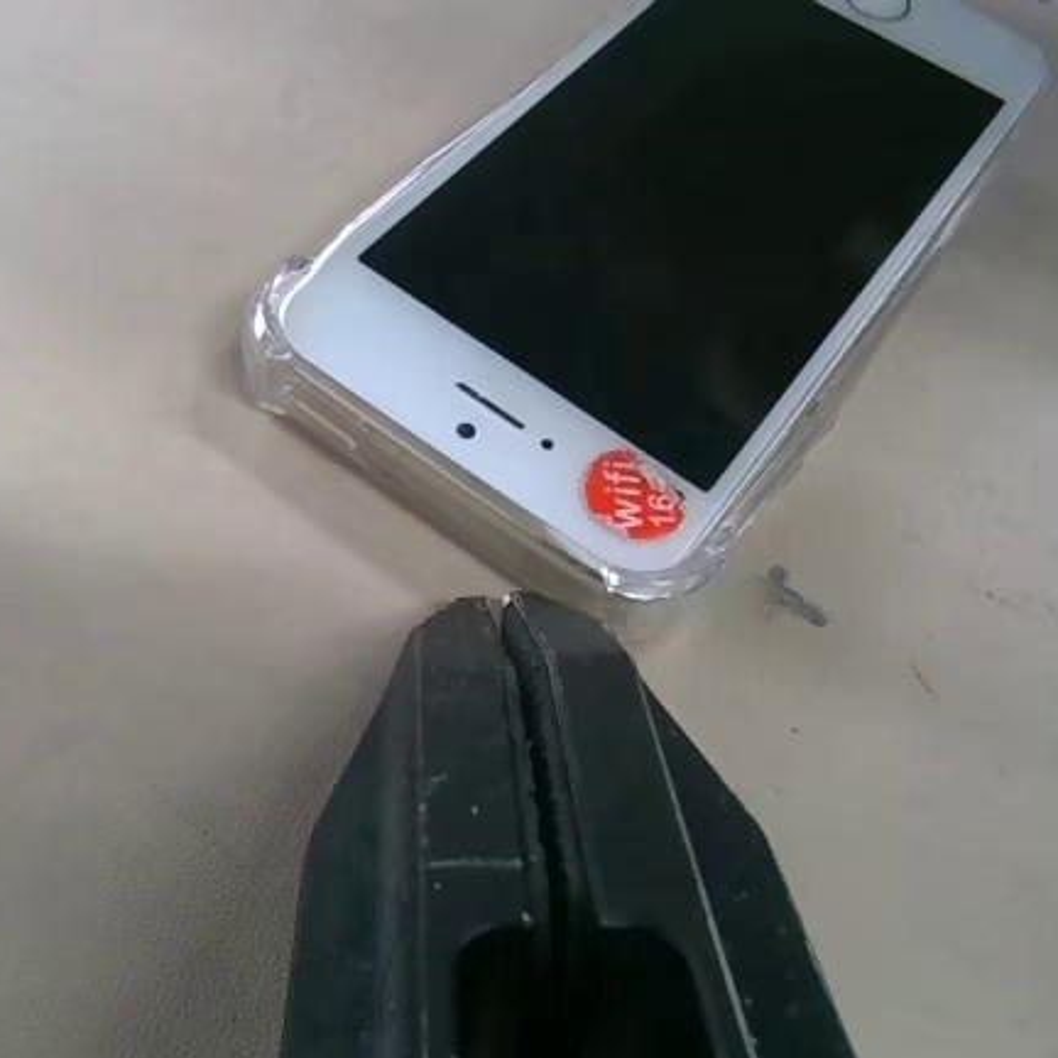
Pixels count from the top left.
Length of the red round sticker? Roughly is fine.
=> 1 centimetre
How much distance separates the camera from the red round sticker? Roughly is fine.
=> 11 centimetres
